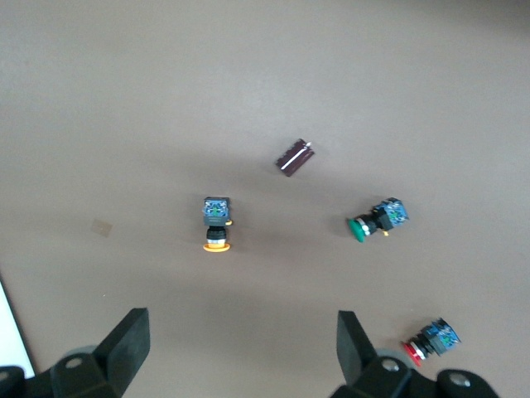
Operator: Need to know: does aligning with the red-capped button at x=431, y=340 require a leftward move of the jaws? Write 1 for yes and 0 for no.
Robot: 0
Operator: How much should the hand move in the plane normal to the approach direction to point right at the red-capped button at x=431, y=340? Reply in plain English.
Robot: The alignment correction needed for the red-capped button at x=431, y=340 in the end effector's frame is 10.5 in right and 7.6 in down.
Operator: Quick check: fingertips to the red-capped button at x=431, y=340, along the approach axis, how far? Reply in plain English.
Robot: The approach depth from the fingertips to the red-capped button at x=431, y=340 is about 12.0 in.
